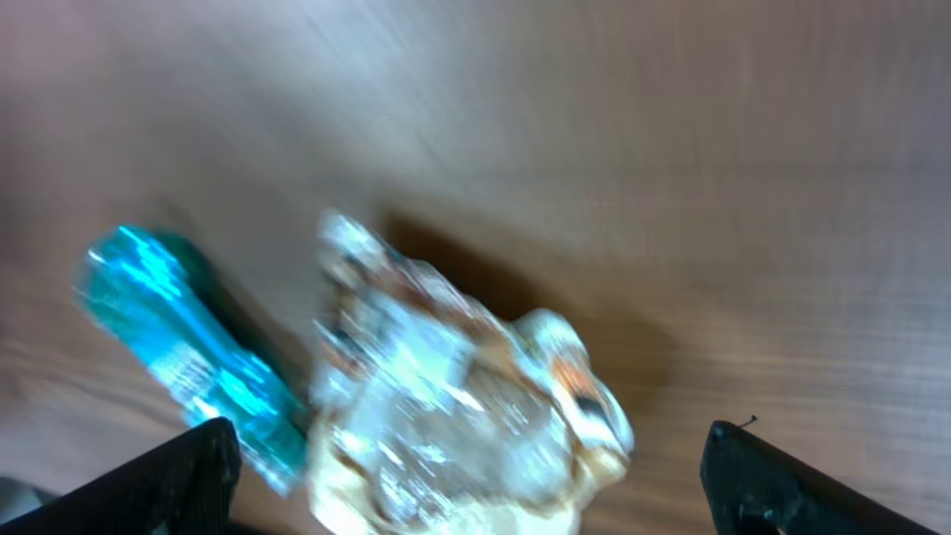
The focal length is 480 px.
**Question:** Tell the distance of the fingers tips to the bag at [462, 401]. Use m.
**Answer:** The bag is 0.107m away.

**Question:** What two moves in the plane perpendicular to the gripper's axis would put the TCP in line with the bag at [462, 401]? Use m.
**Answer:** It's 0.004m left and 0.063m down in the gripper's frame.

